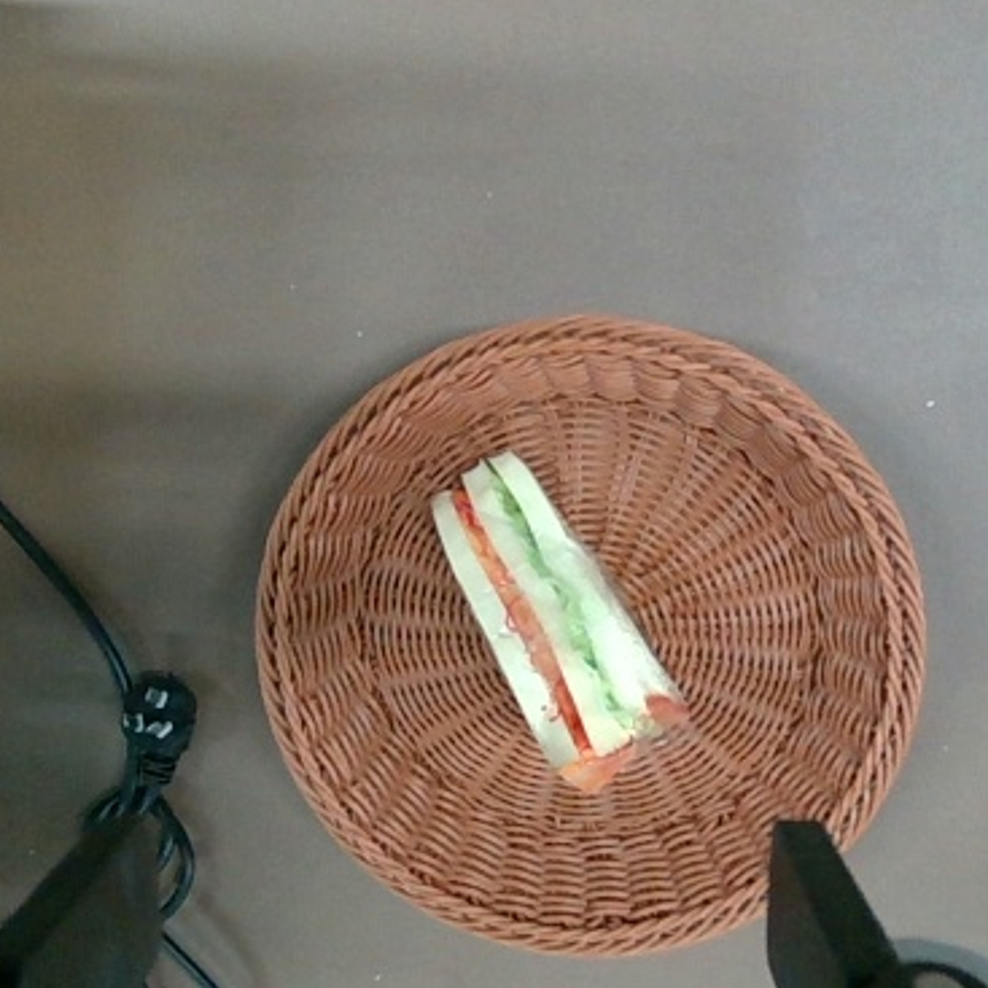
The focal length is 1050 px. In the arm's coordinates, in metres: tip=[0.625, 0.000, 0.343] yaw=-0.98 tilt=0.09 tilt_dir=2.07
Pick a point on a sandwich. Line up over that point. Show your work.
Sandwich: at (547, 617)
Spot straight below the gripper: (583, 503)
Error right in the picture ≈ -0.010 m
Error up in the picture ≈ -0.034 m
Picture right, in the arm's axes = (cos(yaw), sin(yaw)) = (cos(-0.98), sin(-0.98)) = (0.557, -0.830)
Picture up, in the arm's axes = (-sin(yaw), cos(yaw)) = (0.830, 0.557)
Move = error right × picture right + error up × picture up = -0.010 × (0.557, -0.830) + (-0.034) × (0.830, 0.557) = (-0.034, -0.011) m
Goal = tip + move = (0.625, 0.000) + (-0.034, -0.011) = (0.591, -0.011) m
Length of the move = √((-0.034)² + (-0.011)²) = 0.036 m
Already lined up (within 0.02 m)? 0.036 ≥ 0.02, so no
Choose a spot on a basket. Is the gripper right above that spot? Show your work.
Basket: at (811, 518)
Spot straight below the gripper: (583, 503)
Error right in the picture ≈ 0.103 m
Error up in the picture ≈ -0.006 m
Picture right, in the arm's axes = (cos(yaw), sin(yaw)) = (cos(-0.98), sin(-0.98)) = (0.557, -0.830)
Picture up, in the arm's axes = (-sin(yaw), cos(yaw)) = (0.830, 0.557)
Move = error right × picture right + error up × picture up = 0.103 × (0.557, -0.830) + (-0.006) × (0.830, 0.557) = (0.052, -0.089) m
Goal = tip + move = (0.625, 0.000) + (0.052, -0.089) = (0.677, -0.089) m
Length of the move = √(0.052² + (-0.089)²) = 0.103 m
Lined up (within 0.02 m)? 0.103 ≥ 0.02, so no
